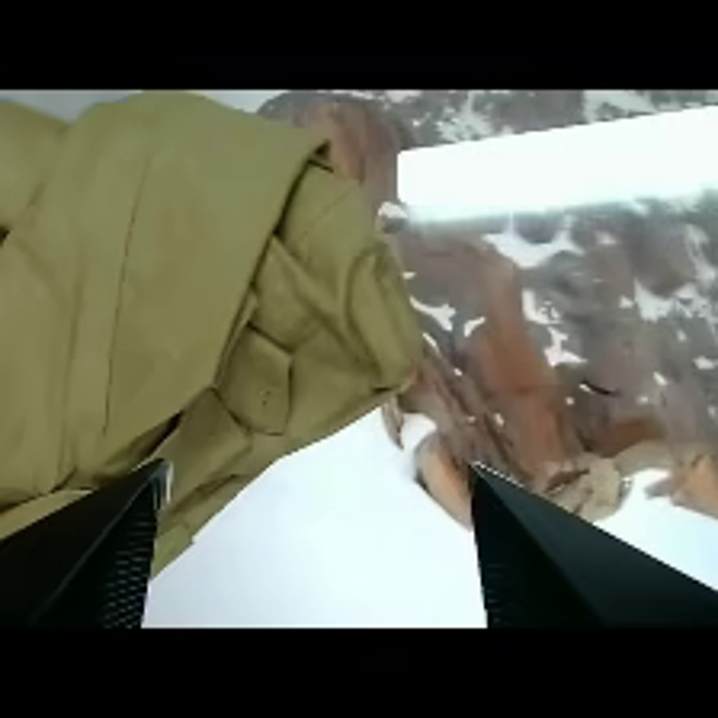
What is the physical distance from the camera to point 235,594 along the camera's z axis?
0.44 m

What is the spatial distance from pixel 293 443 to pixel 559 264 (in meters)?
0.17

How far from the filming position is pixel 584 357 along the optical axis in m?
0.39

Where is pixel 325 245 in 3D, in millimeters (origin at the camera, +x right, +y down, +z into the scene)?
(7, -71, 344)

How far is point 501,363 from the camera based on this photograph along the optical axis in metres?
0.40

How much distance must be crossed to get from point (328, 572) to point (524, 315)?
0.595 feet

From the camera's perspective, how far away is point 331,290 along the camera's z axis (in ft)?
1.12

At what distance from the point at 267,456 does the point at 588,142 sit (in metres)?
0.25

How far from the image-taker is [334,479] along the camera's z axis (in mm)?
427

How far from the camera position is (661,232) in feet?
1.28

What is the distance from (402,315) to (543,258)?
4.15 inches

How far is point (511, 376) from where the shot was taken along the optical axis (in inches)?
15.68

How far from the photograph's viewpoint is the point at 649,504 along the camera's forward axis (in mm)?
386

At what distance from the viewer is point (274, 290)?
348mm

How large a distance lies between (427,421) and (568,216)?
136 mm

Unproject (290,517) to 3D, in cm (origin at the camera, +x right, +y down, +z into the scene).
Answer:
(-1.2, 7.2, 43.2)

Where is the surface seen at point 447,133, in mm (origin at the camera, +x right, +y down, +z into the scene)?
(78, -152, 423)

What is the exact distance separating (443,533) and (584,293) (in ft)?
0.50
